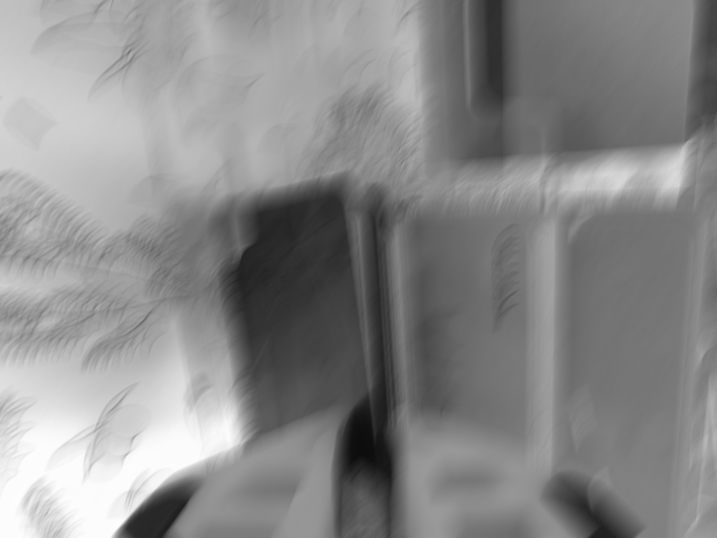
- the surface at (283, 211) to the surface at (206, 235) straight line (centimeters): 3.5
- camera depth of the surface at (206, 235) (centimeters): 12.1
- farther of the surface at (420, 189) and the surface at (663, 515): surface at (420, 189)
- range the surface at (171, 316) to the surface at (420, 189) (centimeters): 10.2
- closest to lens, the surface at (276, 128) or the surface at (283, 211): surface at (283, 211)
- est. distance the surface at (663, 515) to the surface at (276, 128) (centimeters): 14.2
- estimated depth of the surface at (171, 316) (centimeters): 11.7
